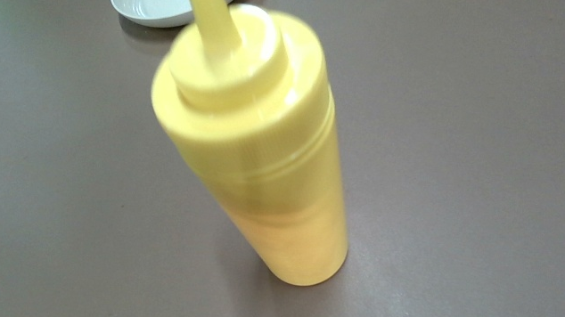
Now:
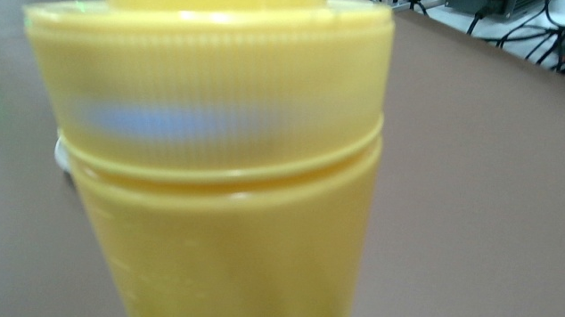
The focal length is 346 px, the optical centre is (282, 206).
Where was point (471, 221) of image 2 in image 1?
[479, 11]
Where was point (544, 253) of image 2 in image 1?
[534, 24]
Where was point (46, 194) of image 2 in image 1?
[114, 45]
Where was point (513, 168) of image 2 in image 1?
out of view
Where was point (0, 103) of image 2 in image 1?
out of view
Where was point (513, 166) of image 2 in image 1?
out of view
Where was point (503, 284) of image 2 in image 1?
[500, 50]
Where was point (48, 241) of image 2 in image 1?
[134, 77]
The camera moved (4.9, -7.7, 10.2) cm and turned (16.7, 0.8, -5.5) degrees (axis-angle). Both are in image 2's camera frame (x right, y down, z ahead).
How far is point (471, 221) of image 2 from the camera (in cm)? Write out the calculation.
Match in image 1: (479, 11)
Lens distortion: small
Without the rotation = (479, 11) rotated by (-16.7, -0.8, 5.5) degrees = (465, 145)
Shift in y = 145 - 221 = -76 px
Pixels from centre = 145 - 206 = -61 px
Depth = (focal length × move down - pixels from centre × move ahead) / shift = (346 × (-7.7) - (-61) × 10.2) / (-76) = (-2664.2 - (-622.2)) / (-76) = -2042 / (-76) = 26.9 cm
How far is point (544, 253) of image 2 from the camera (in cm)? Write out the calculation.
Match in image 1: (534, 24)
Lens distortion: small
Without the rotation = (534, 24) rotated by (-16.7, -0.8, 5.5) degrees = (515, 161)
Shift in y = 161 - 253 = -92 px
Pixels from centre = 161 - 206 = -45 px
Depth = (focal length × move down - pixels from centre × move ahead) / shift = (346 × (-7.7) - (-45) × 10.2) / (-92) = (-2664.2 - (-459)) / (-92) = -2205.2 / (-92) = 24.0 cm
